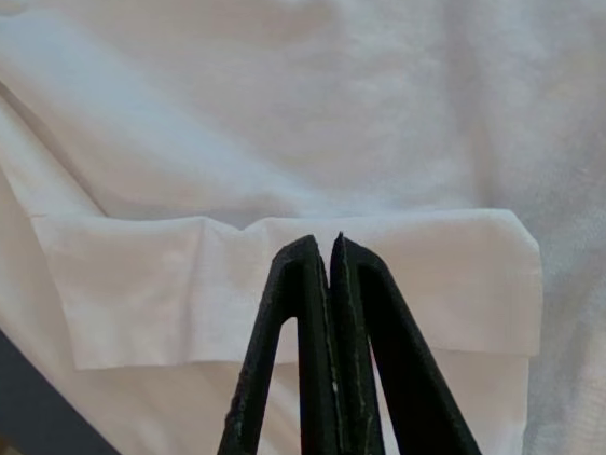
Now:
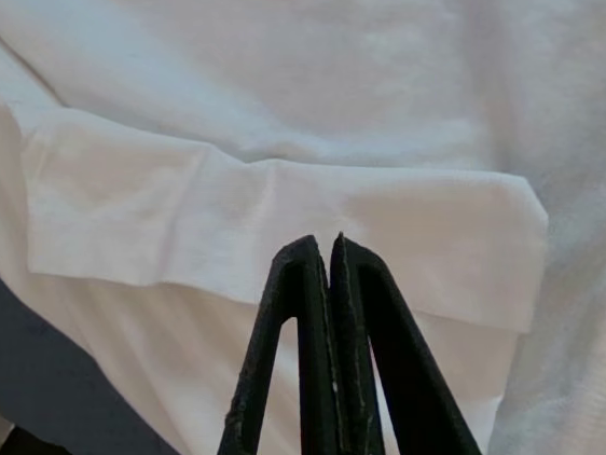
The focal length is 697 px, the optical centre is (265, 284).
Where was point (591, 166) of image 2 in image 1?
[568, 200]
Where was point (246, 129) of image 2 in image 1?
[245, 173]
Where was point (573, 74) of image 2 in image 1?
[548, 115]
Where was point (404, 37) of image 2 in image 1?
[391, 83]
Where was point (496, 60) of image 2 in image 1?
[477, 103]
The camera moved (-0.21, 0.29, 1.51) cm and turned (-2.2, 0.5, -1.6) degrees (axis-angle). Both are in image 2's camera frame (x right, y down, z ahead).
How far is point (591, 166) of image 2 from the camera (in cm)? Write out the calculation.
Match in image 1: (568, 200)
Lens distortion: small
Corrected for the turn = (568, 200) rotated by (2.2, -0.5, 1.6) degrees = (565, 182)
Parallax in x = 565 - 591 = -26 px
Pixels from centre = 565 - 265 = 300 px
Depth = (focal length * move right - pixels from centre * move ahead) / parallax = (697 * (-0.21) - 300 * 1.51) / (-26) = (-146.37 - 453) / (-26) = -599.37 / (-26) = 23.1 cm
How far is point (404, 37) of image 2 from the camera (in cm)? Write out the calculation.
Match in image 1: (391, 83)
Lens distortion: small
Corrected for the turn = (391, 83) rotated by (2.2, -0.5, 1.6) degrees = (392, 58)
Parallax in y = 58 - 37 = 21 px
Pixels from centre = 58 - 284 = -226 px
Depth = (focal length * move down - pixels from centre * move ahead) / parallax = (697 * 0.29 - (-226) * 1.51) / 21 = (202.13 - (-341.26)) / 21 = 543.39 / 21 = 25.9 cm
